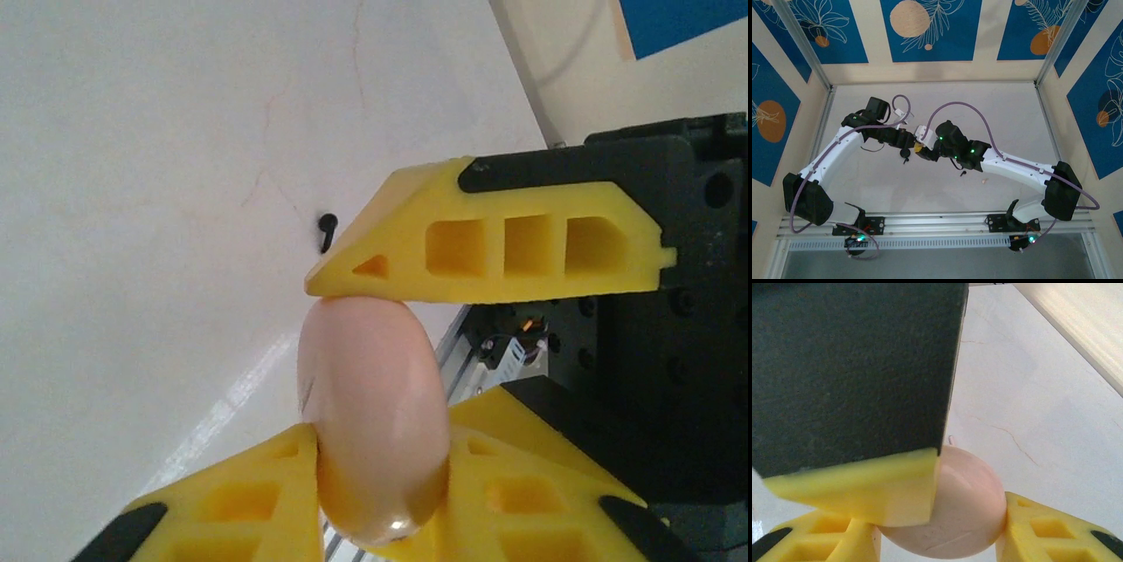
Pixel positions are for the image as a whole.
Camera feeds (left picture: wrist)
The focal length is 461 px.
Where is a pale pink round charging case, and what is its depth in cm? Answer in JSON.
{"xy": [369, 374], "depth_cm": 7.4}
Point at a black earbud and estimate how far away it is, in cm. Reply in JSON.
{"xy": [328, 227], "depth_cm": 35.9}
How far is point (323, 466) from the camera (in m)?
0.078
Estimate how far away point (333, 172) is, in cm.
37.9
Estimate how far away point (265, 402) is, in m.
0.317
